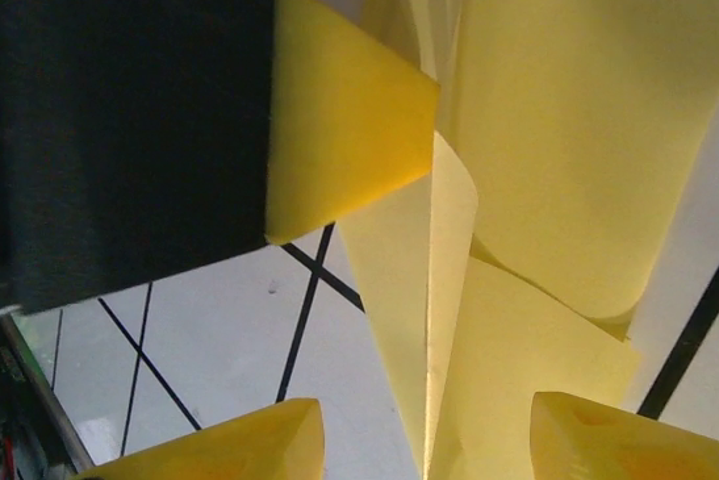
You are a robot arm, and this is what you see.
Compute the up-down displacement of the pale-yellow paper sheet seen at (577, 33) from the gripper's pointing axis in the gripper's frame.
A) up: 0.061 m B) down: 0.061 m

A)

Left or right: where is the pale-yellow paper sheet seen at (577, 33) relative to the jaws?
A) right B) left

A)

if the hand moves 0.07 m straight ahead, does it still fall short of the pale-yellow paper sheet seen at (577, 33)
A) Yes B) No

B)

